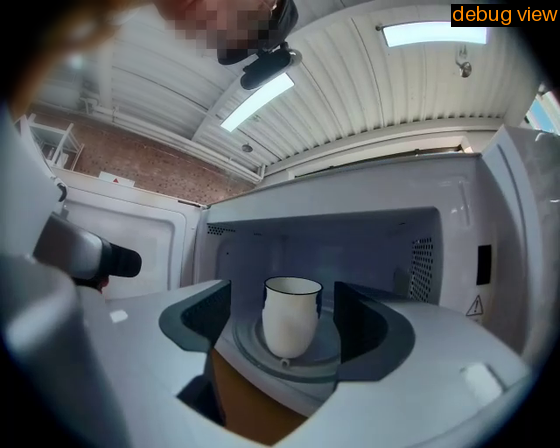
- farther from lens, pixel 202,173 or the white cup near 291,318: pixel 202,173
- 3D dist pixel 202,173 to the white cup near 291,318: 9.9 feet
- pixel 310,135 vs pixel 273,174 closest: pixel 310,135
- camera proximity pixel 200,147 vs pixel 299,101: pixel 299,101
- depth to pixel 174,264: 0.6 feet
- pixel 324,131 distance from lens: 6.6 feet
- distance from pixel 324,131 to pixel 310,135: 0.8 feet
